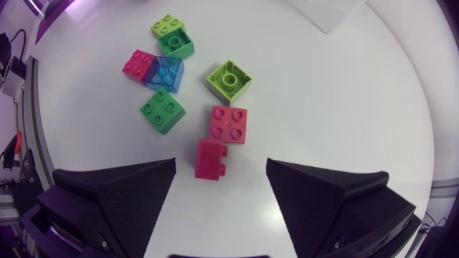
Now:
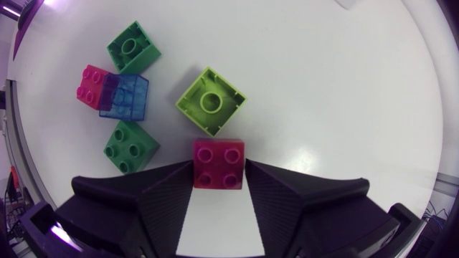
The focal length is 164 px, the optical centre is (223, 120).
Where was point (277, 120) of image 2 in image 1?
[270, 101]
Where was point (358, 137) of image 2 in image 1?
[335, 122]
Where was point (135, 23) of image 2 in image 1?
[180, 28]
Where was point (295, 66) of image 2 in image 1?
[283, 69]
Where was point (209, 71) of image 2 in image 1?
[229, 61]
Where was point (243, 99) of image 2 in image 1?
[250, 79]
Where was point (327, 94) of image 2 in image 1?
[307, 89]
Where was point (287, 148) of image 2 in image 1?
[278, 121]
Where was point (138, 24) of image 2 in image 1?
[182, 29]
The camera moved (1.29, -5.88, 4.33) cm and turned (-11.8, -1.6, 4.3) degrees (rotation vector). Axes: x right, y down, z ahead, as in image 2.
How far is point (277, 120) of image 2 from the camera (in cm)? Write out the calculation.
In image 1: (270, 101)
Lens distortion: small
Corrected for the turn = (270, 101) rotated by (11.8, 1.6, -4.3) degrees = (275, 61)
Parallax in y = 61 - 120 = -59 px
Pixels from centre = 61 - 120 = -59 px
Depth = (focal length * move down - pixels from centre * move ahead) / parallax = (164 * (-5.88) - (-59) * 4.33) / (-59) = (-964.32 - (-255.47)) / (-59) = -708.85 / (-59) = 12.0 cm
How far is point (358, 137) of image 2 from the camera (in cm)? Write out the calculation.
In image 1: (335, 122)
Lens distortion: too large to triangulate
Estimated depth ~ 11.8 cm
